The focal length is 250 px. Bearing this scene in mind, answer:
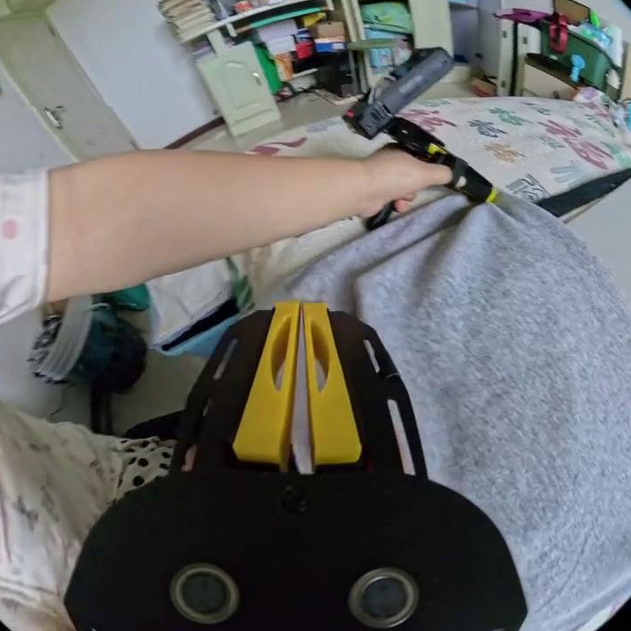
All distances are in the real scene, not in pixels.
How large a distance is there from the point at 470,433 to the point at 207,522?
0.205m

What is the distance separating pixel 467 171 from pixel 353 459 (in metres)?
0.372

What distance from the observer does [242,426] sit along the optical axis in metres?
0.065

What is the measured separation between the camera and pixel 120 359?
117.4cm

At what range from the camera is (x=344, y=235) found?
12.90 inches

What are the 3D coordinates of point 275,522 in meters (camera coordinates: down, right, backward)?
(0.043, -0.007, -0.041)

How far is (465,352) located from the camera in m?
0.206

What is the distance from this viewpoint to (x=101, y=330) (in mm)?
1067

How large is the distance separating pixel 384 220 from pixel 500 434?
277 millimetres

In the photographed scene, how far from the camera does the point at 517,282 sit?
232mm

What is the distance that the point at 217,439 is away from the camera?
2.41 inches

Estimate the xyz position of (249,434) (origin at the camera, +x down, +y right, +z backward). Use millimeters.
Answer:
(33, -18, -63)

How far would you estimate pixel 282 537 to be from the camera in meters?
0.039

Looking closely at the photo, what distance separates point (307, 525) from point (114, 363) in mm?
1607

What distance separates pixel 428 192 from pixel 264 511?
0.430 metres

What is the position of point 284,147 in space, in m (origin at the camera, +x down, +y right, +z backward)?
(-0.412, -0.070, -0.529)

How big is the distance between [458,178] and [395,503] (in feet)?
1.201

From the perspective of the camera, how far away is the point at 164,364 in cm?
131.4
